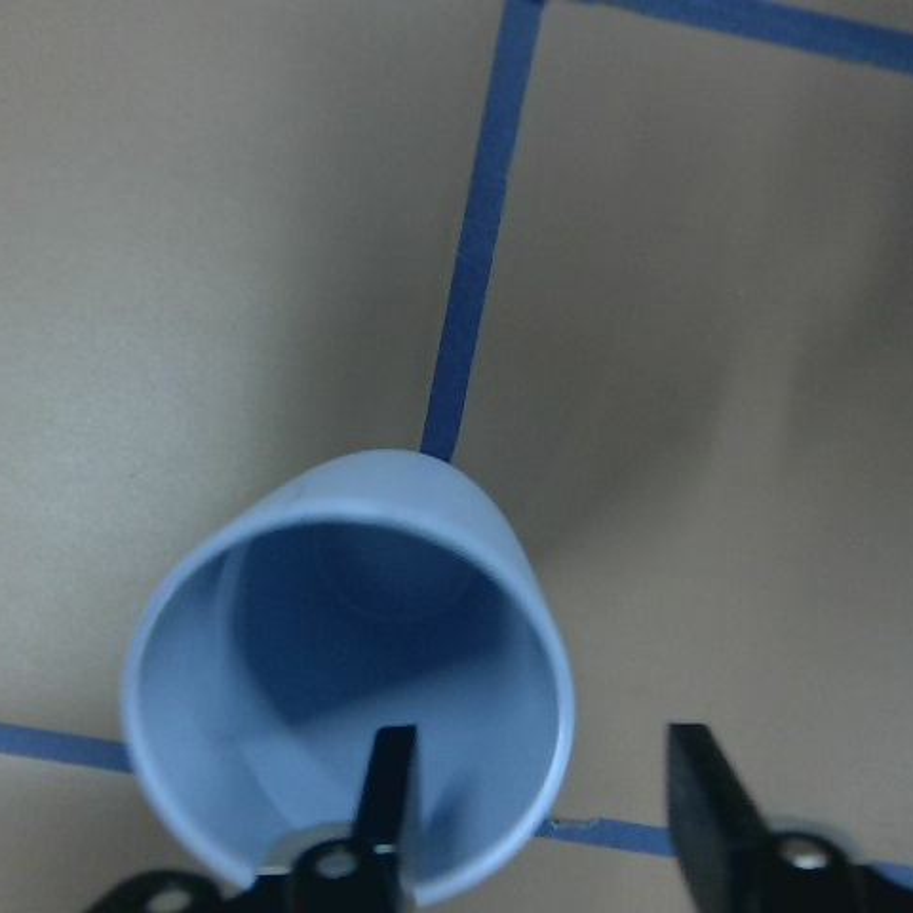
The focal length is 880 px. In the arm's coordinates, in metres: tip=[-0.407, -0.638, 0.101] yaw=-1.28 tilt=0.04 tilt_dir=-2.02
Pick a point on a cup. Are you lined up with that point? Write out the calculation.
Cup: pixel (345, 687)
Where the gripper would land: (541, 776)
Gap right in the picture ≈ -0.043 m
Gap up in the picture ≈ -0.007 m, after correcting for the viewing angle (in raw pixels, the point is above the landing spot)
Picture right, in the arm's axes = (cos(yaw), sin(yaw)) = (cos(-1.28), sin(-1.28)) = (0.287, -0.958)
Picture up, in the arm's axes = (-sin(yaw), cos(yaw)) = (0.958, 0.287)
Move = gap right × picture right + gap up × picture up = -0.043 × (0.287, -0.958) + (-0.007) × (0.958, 0.287) = (-0.019, 0.039) m
Goal = tip + move = (-0.407, -0.638) + (-0.019, 0.039) = (-0.426, -0.599) m
Length of the move = √((-0.019)² + 0.039²) = 0.043 m
Lined up (within 0.02 m)? 0.043 ≥ 0.02, so no
